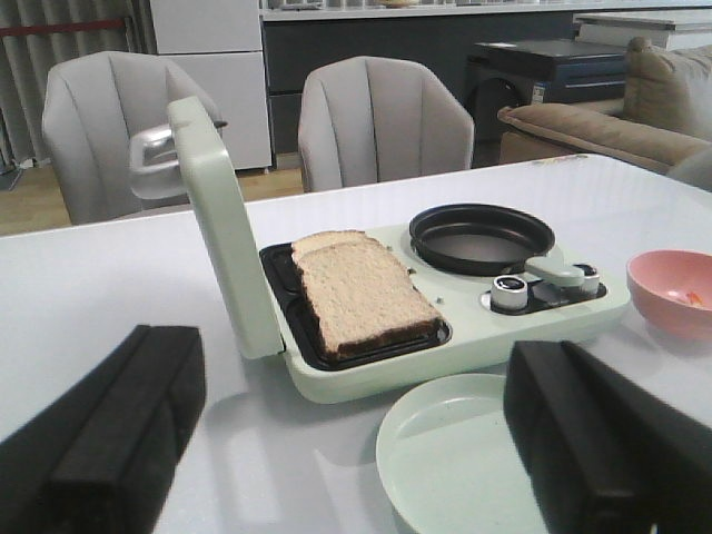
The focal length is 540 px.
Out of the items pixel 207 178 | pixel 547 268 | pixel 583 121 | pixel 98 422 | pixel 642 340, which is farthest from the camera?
pixel 583 121

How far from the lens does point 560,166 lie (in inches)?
43.28

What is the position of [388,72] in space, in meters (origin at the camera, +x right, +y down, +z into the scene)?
(0.085, -0.456, 1.471)

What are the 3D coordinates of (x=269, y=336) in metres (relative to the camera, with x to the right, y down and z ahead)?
(-0.064, 0.069, 0.398)

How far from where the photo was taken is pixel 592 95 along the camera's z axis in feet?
6.977

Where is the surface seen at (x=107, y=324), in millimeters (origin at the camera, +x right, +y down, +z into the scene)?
(-279, 92, 614)

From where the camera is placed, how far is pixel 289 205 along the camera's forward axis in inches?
36.51

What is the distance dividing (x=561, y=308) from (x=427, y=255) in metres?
0.148

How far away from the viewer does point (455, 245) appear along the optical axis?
0.652 metres

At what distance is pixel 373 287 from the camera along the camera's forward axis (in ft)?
1.670

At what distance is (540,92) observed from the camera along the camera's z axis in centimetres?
207.9

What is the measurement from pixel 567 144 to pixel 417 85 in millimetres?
572

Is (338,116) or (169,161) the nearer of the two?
(169,161)

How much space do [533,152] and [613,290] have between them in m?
1.399

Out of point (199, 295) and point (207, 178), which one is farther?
point (199, 295)

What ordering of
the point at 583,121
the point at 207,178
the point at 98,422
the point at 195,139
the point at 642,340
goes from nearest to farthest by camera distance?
the point at 98,422 < the point at 207,178 < the point at 195,139 < the point at 642,340 < the point at 583,121

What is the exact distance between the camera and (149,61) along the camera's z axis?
1.638 meters

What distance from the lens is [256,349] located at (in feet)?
1.315

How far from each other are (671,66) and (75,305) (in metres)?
1.838

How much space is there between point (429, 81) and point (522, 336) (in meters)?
1.088

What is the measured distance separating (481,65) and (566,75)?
17.88 inches

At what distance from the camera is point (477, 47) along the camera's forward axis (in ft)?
7.975
